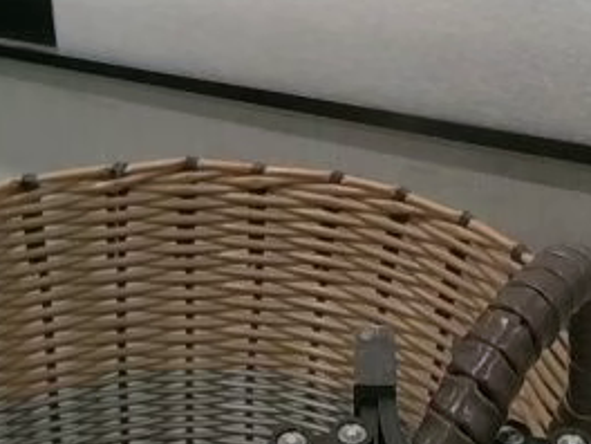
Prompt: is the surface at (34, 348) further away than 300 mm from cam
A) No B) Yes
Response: B

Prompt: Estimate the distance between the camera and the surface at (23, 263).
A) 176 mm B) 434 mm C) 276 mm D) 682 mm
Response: B

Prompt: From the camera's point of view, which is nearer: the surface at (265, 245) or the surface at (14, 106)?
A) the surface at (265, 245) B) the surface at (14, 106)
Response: A

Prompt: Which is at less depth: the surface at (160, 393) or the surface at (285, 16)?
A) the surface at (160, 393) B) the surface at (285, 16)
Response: A

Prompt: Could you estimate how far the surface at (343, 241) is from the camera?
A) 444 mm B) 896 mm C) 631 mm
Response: A

